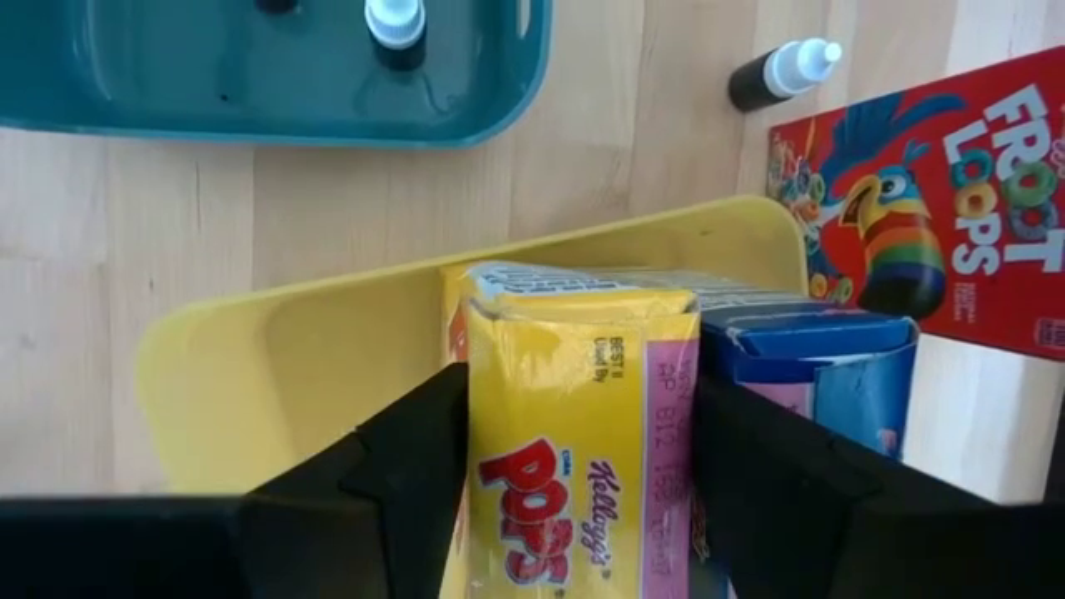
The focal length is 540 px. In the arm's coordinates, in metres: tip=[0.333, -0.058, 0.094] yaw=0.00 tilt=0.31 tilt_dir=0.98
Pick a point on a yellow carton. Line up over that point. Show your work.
Yellow carton: at (583, 340)
Where the gripper would land: (583, 389)
Error right in the picture ≈ -0.007 m
Error up in the picture ≈ 0.015 m
Picture right, in the arm's axes = (cos(yaw), sin(yaw)) = (cos(0.00), sin(0.00)) = (1.000, 0.000)
Picture up, in the arm's axes = (-sin(yaw), cos(yaw)) = (0.000, 1.000)
Move = error right · picture right + error up · picture up = -0.007 · (1.000, 0.000) + 0.015 · (0.000, 1.000) = (-0.007, 0.015) m
Goal = tip + move = (0.333, -0.058) + (-0.007, 0.015) = (0.326, -0.043) m
Distance to move = √((-0.007)² + 0.015²) = 0.017 m
Already lined up (within 0.02 m)? 0.017 < 0.02, so yes
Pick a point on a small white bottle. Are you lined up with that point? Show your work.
Small white bottle: at (789, 69)
Where the gripper would land: (583, 389)
Error right in the picture ≈ 0.092 m
Error up in the picture ≈ 0.089 m
Picture right, in the arm's axes = (cos(yaw), sin(yaw)) = (cos(0.00), sin(0.00)) = (1.000, 0.000)
Picture up, in the arm's axes = (-sin(yaw), cos(yaw)) = (0.000, 1.000)
Move = error right · picture right + error up · picture up = 0.092 · (1.000, 0.000) + 0.089 · (0.000, 1.000) = (0.092, 0.089) m
Goal = tip + move = (0.333, -0.058) + (0.092, 0.089) = (0.425, 0.031) m
Distance to move = √(0.092² + 0.089²) = 0.128 m
Lined up (within 0.02 m)? 0.128 ≥ 0.02, so no
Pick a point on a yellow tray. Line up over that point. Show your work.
Yellow tray: at (272, 366)
Where the gripper would land: (583, 389)
Error right in the picture ≈ -0.090 m
Error up in the picture ≈ -0.018 m, after correcting for the viewing angle (in raw pixels, the point is above the landing spot)
Picture right, in the arm's axes = (cos(yaw), sin(yaw)) = (cos(0.00), sin(0.00)) = (1.000, 0.000)
Picture up, in the arm's axes = (-sin(yaw), cos(yaw)) = (0.000, 1.000)
Move = error right · picture right + error up · picture up = -0.090 · (1.000, 0.000) + (-0.018) · (0.000, 1.000) = (-0.090, -0.018) m
Goal = tip + move = (0.333, -0.058) + (-0.090, -0.018) = (0.243, -0.076) m
Distance to move = √((-0.090)² + (-0.018)²) = 0.092 m
Already lined up (within 0.02 m)? 0.092 ≥ 0.02, so no
